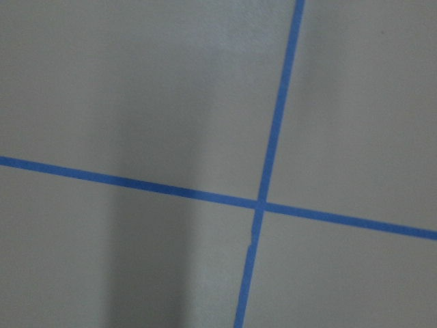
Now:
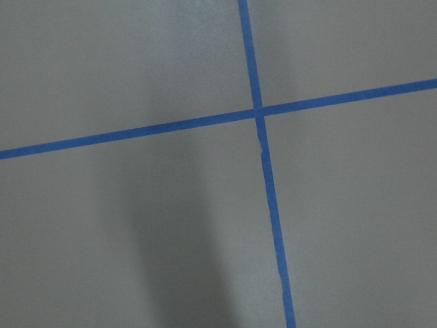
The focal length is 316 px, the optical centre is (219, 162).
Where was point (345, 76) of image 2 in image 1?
[354, 199]
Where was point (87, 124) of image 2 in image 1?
[87, 158]
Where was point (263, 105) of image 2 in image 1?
[267, 200]
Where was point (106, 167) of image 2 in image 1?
[93, 207]
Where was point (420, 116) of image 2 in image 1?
[410, 261]
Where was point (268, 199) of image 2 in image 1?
[241, 290]
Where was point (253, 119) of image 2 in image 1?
[253, 210]
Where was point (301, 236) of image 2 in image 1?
out of view
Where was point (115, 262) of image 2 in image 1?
[72, 302]
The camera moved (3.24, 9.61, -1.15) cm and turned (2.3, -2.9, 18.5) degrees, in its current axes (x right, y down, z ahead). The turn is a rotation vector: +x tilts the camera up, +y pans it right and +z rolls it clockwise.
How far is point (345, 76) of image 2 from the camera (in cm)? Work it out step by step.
Same point in image 1: (354, 199)
Lens distortion: small
Corrected for the turn = (354, 199) rotated by (-2.3, 2.9, -18.5) degrees = (381, 164)
Parallax in y = 164 - 76 = 88 px
Pixels from centre = 164 - 162 = 2 px
Depth = (focal length * move down - pixels from centre * move ahead) / parallax = (316 * 9.61 - 2 * (-1.15)) / 88 = (3036.76 - (-2.3)) / 88 = 3039.06 / 88 = 34.5 cm
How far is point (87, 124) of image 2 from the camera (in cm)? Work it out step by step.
Same point in image 1: (87, 158)
Lens distortion: small
Corrected for the turn = (87, 158) rotated by (-2.3, 2.9, -18.5) degrees = (112, 209)
Parallax in y = 209 - 124 = 85 px
Pixels from centre = 209 - 162 = 47 px
Depth = (focal length * move down - pixels from centre * move ahead) / parallax = (316 * 9.61 - 47 * (-1.15)) / 85 = (3036.76 - (-54.05)) / 85 = 3090.81 / 85 = 36.4 cm
